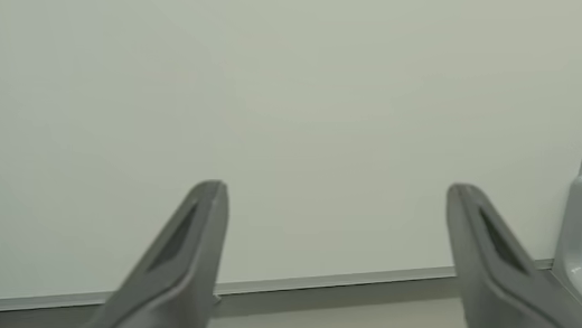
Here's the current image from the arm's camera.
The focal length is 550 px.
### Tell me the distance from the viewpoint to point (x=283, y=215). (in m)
0.796 m

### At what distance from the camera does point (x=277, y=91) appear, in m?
0.720 m

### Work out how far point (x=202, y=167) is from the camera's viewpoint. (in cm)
74.8 cm

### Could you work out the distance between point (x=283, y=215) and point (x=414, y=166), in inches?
8.0 in

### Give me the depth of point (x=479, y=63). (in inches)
29.1 in

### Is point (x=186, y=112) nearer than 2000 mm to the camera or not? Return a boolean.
true

